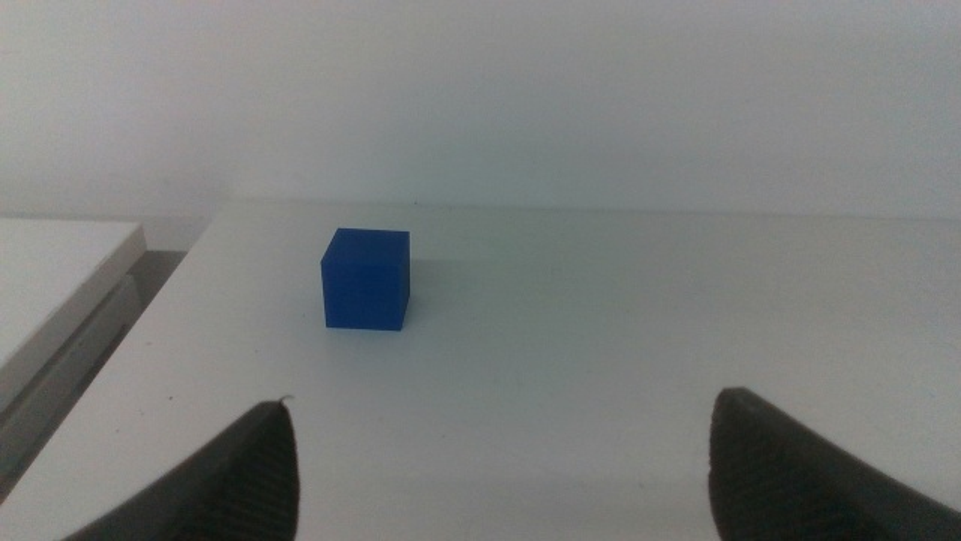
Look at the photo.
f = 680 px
Left or right of the claw is the blue cube near (365, 263)? Answer in a sentence. -> Relative to my fingers, the blue cube near (365, 263) is on my left.
In the direction the gripper is pointing, how far off is the blue cube near (365, 263)? In centimeters, please. Answer in a sentence. -> Depth-wise, along the approach, the blue cube near (365, 263) lies in front of the fingers by 30.5 cm.
